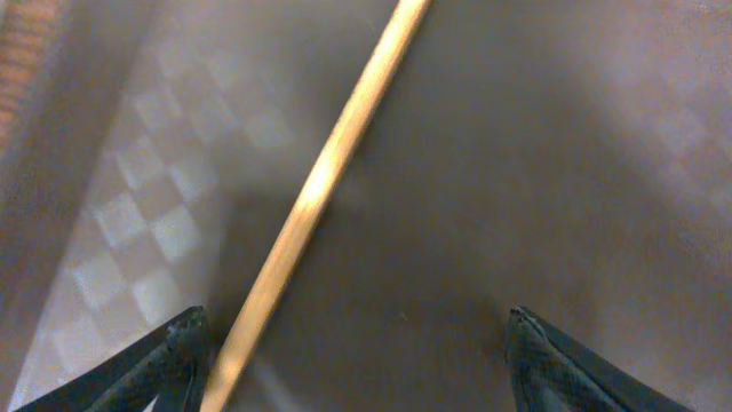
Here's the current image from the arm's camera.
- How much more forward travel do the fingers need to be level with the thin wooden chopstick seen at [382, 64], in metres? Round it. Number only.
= 0.05
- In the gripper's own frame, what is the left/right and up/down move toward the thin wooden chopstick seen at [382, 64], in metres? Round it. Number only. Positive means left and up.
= (-0.01, 0.06)
